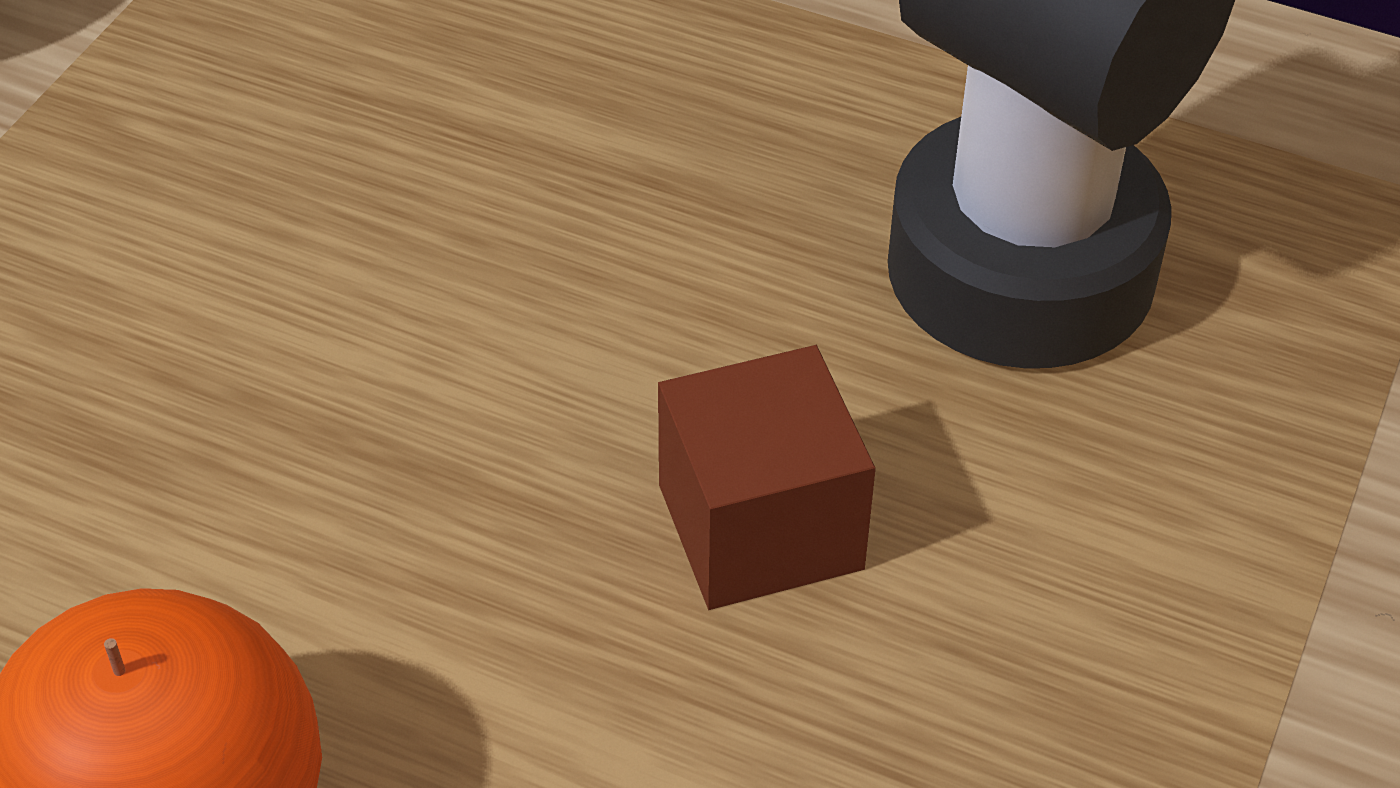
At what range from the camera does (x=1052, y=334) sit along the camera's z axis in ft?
1.98

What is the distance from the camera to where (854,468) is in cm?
54.0

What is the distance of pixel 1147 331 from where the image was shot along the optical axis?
0.63 metres

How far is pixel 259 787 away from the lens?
0.47 meters

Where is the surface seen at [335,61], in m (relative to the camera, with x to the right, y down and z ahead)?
(-0.113, -0.104, 0.699)

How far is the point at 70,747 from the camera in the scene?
460 millimetres

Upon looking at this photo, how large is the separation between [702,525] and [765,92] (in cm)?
19.2

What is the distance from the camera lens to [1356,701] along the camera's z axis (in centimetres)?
54.8

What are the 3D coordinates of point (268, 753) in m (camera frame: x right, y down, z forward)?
(-0.091, 0.076, 0.474)

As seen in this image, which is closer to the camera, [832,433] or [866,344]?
[832,433]

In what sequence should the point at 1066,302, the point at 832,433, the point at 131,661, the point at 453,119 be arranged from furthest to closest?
the point at 453,119 > the point at 1066,302 > the point at 832,433 > the point at 131,661

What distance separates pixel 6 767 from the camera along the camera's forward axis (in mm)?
466

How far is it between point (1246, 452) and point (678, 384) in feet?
0.52

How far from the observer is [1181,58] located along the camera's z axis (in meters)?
0.56

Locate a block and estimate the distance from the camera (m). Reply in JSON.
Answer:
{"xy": [764, 476], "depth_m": 0.538}

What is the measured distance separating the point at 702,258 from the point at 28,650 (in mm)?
238

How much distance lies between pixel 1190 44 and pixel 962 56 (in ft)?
0.18

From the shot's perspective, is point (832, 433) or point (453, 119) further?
point (453, 119)
